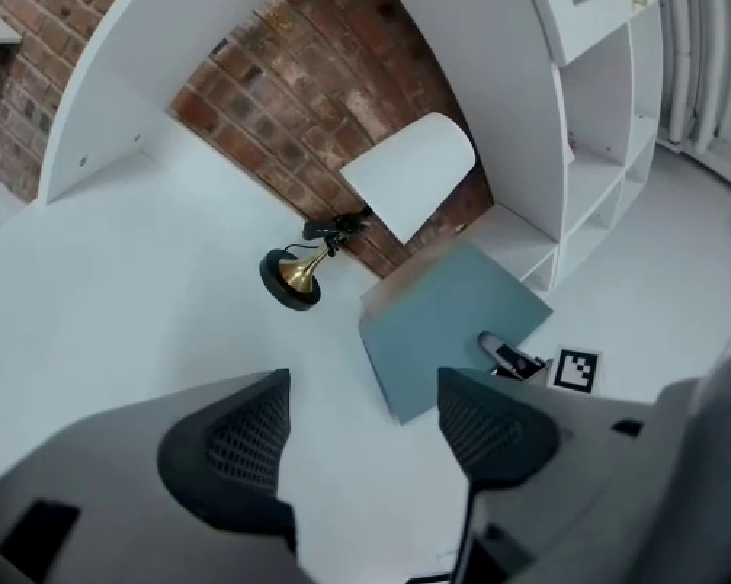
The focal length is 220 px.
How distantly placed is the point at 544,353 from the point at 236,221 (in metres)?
1.191

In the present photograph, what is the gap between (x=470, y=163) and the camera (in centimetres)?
27.6

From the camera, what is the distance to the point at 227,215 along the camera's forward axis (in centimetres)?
35.7

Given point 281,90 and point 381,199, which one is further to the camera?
point 281,90

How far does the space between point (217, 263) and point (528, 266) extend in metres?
0.630

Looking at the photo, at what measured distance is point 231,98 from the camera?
10.95 inches

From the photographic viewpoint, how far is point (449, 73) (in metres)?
0.284

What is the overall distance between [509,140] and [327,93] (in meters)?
0.373

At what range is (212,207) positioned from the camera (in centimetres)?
33.3

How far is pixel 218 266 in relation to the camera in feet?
0.926

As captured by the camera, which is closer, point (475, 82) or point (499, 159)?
point (475, 82)

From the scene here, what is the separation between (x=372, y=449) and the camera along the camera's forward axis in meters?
0.325

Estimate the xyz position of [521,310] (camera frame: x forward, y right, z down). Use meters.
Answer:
(0.321, 0.255, 0.036)

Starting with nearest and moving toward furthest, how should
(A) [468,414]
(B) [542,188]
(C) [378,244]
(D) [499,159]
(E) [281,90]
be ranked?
1. (A) [468,414]
2. (E) [281,90]
3. (B) [542,188]
4. (D) [499,159]
5. (C) [378,244]

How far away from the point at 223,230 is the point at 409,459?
1.776 feet

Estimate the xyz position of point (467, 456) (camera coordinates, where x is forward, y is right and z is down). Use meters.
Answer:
(0.072, 0.038, 0.065)

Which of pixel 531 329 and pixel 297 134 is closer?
pixel 531 329

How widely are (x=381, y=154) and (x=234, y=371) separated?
32.7 cm

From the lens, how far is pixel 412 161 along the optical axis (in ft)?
0.834

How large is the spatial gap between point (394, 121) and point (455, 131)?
0.236m

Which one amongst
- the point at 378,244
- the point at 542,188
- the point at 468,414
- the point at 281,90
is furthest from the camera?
the point at 378,244

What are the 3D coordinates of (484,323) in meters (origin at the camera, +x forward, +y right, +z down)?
(0.350, 0.202, 0.057)

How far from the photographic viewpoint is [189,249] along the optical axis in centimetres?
25.1
